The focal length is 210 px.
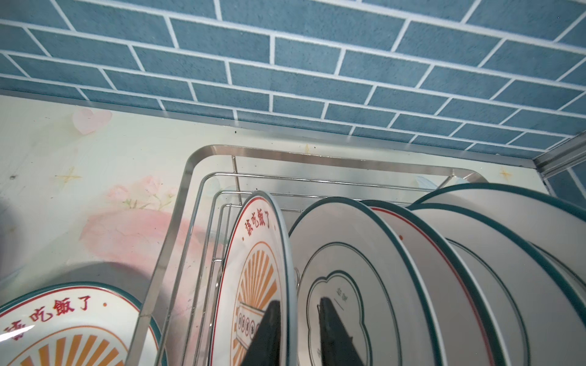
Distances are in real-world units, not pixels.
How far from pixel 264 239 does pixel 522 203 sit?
17.2cm

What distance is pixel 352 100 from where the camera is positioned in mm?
336

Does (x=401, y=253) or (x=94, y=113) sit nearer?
(x=401, y=253)

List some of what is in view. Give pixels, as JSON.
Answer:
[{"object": "dish rack", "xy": [316, 157]}]

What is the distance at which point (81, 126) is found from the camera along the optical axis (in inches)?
12.22

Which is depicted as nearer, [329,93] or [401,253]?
[401,253]

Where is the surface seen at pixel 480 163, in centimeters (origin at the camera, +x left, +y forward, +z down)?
(-34.9, 39.5, -5.2)

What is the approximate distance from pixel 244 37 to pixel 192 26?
6.2 cm

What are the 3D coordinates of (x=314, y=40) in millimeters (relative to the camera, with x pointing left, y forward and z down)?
(-21, 262, -181)

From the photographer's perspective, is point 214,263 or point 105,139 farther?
point 105,139

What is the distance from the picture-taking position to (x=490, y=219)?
0.135 meters

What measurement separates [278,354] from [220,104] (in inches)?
14.28

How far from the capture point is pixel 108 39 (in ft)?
0.884

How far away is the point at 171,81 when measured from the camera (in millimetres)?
320

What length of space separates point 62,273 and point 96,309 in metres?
0.063

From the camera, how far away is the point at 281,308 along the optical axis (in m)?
0.083

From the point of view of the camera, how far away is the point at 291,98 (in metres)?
0.337

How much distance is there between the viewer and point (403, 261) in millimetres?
107
